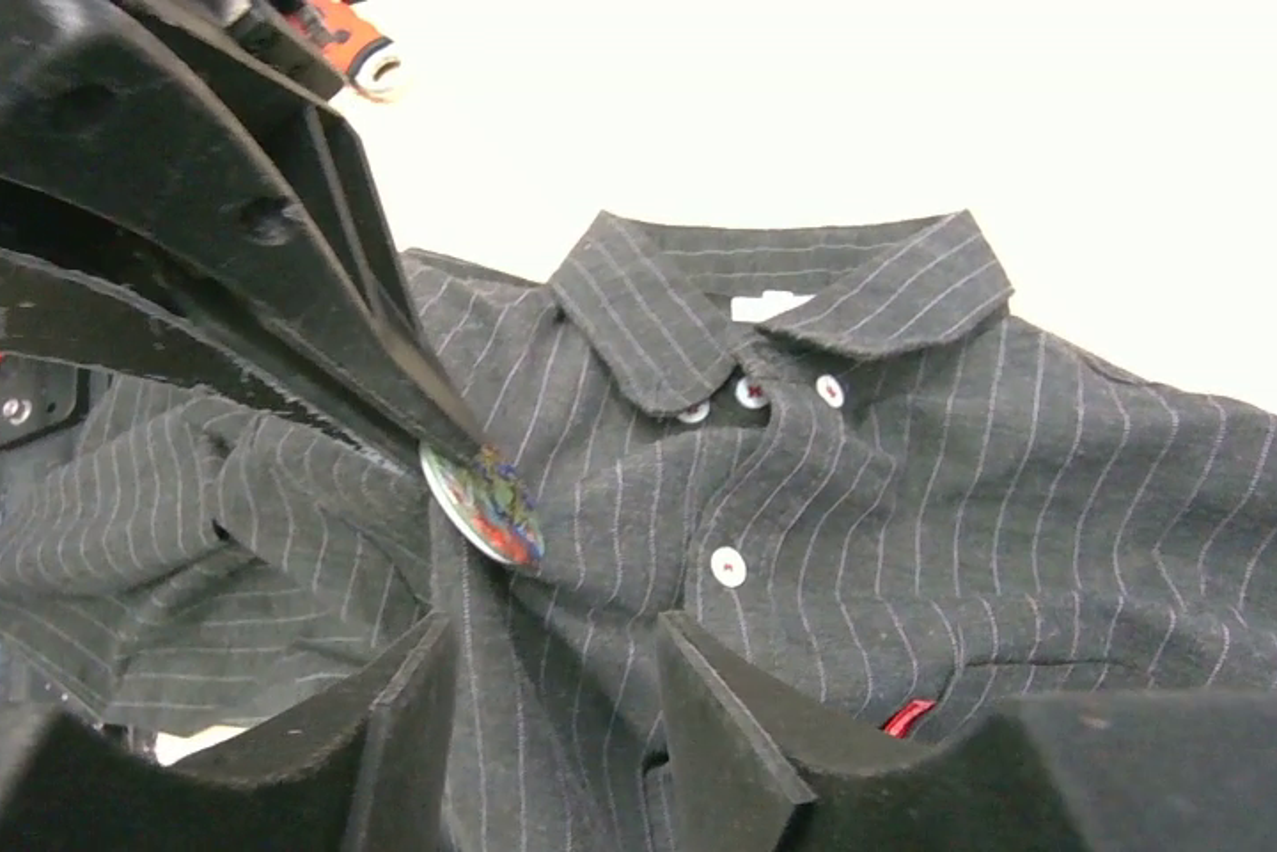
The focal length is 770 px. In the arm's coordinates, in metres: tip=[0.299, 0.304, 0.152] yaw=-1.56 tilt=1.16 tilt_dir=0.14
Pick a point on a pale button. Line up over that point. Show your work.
Pale button: at (729, 572)
Spot straight below the gripper: (670, 688)
Gap right in the picture ≈ 0.027 m
Gap up in the picture ≈ 0.027 m
Picture right, in the arm's axes = (cos(yaw), sin(yaw)) = (cos(-1.56), sin(-1.56)) = (0.011, -1.000)
Picture up, in the arm's axes = (-sin(yaw), cos(yaw)) = (1.000, 0.011)
Move = gap right × picture right + gap up × picture up = 0.027 × (0.011, -1.000) + 0.027 × (1.000, 0.011) = (0.027, -0.027) m
Goal = tip + move = (0.299, 0.304) + (0.027, -0.027) = (0.326, 0.277) m
Length of the move = √(0.027² + (-0.027)²) = 0.038 m
Lined up before the move (within 0.02 m)? 0.038 ≥ 0.02, so no
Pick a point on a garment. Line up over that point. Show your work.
Garment: at (1006, 519)
Spot straight below the gripper: (670, 688)
Gap right in the picture ≈ 0.111 m
Gap up in the picture ≈ 0.044 m
Picture right, in the arm's axes = (cos(yaw), sin(yaw)) = (cos(-1.56), sin(-1.56)) = (0.011, -1.000)
Picture up, in the arm's axes = (-sin(yaw), cos(yaw)) = (1.000, 0.011)
Move = gap right × picture right + gap up × picture up = 0.111 × (0.011, -1.000) + 0.044 × (1.000, 0.011) = (0.045, -0.111) m
Goal = tip + move = (0.299, 0.304) + (0.045, -0.111) = (0.344, 0.193) m
Length of the move = √(0.045² + (-0.111)²) = 0.120 m
Lined up before the move (within 0.02 m)? 0.120 ≥ 0.02, so no
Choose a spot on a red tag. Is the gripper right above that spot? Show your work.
Red tag: at (917, 709)
Spot straight below the gripper: (670, 688)
Gap right in the picture ≈ 0.075 m
Gap up in the picture ≈ -0.011 m
Picture right, in the arm's axes = (cos(yaw), sin(yaw)) = (cos(-1.56), sin(-1.56)) = (0.011, -1.000)
Picture up, in the arm's axes = (-sin(yaw), cos(yaw)) = (1.000, 0.011)
Move = gap right × picture right + gap up × picture up = 0.075 × (0.011, -1.000) + (-0.011) × (1.000, 0.011) = (-0.010, -0.075) m
Goal = tip + move = (0.299, 0.304) + (-0.010, -0.075) = (0.289, 0.229) m
Length of the move = √((-0.010)² + (-0.075)²) = 0.076 m
Lined up (within 0.02 m)? 0.076 ≥ 0.02, so no
